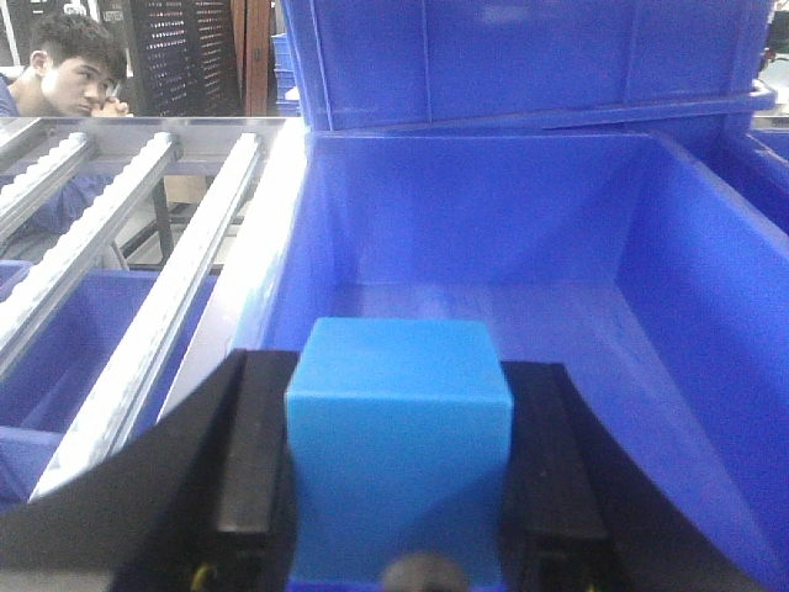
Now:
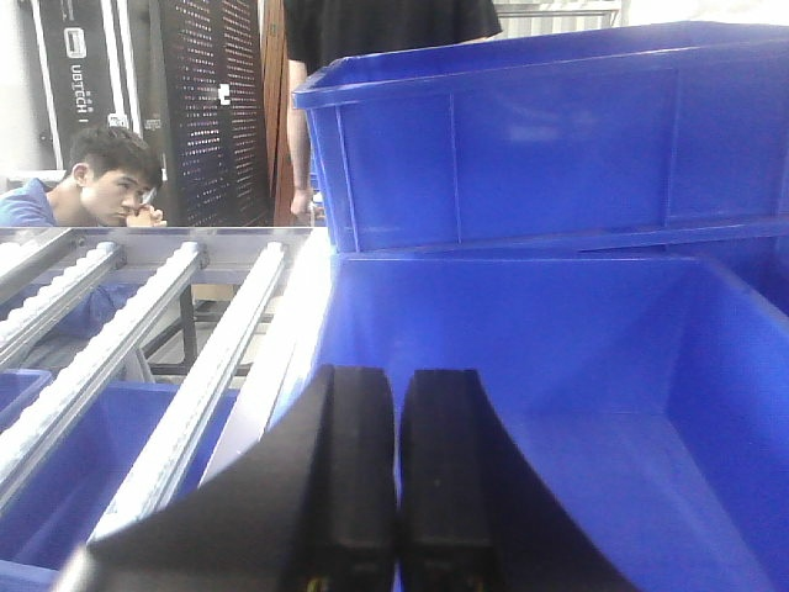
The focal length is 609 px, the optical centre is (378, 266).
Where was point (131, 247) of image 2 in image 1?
[103, 137]
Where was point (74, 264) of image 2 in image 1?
[47, 154]
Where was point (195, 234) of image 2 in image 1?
[167, 125]
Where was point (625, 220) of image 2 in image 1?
[587, 99]
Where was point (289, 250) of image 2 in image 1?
[263, 142]
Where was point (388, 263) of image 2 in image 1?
[362, 142]
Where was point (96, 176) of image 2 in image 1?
[56, 65]
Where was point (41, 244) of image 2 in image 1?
[12, 134]
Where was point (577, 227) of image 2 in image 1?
[542, 106]
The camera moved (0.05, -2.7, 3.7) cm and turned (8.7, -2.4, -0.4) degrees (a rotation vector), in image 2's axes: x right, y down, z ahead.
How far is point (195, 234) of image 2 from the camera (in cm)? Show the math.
Same point in image 1: (167, 125)
Lens distortion: small
Without the rotation = (167, 125) rotated by (-8.7, 2.4, 0.4) degrees = (200, 220)
Disparity in y = 220 - 234 = -14 px
Pixels from centre = 220 - 266 = -46 px
Depth = (focal length × move down - pixels from centre × move ahead) / disparity = (609 × (-2.7) - (-46) × 3.7) / (-14) = (-1644.3 - (-170.2)) / (-14) = -1474.1 / (-14) = 105.3 cm
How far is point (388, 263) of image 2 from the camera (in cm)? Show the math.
Same point in image 1: (362, 142)
Lens distortion: small
Without the rotation = (362, 142) rotated by (-8.7, 2.4, 0.4) degrees = (388, 236)
Disparity in y = 236 - 263 = -27 px
Pixels from centre = 236 - 266 = -30 px
Depth = (focal length × move down - pixels from centre × move ahead) / disparity = (609 × (-2.7) - (-30) × 3.7) / (-27) = (-1644.3 - (-111)) / (-27) = -1533.3 / (-27) = 56.8 cm
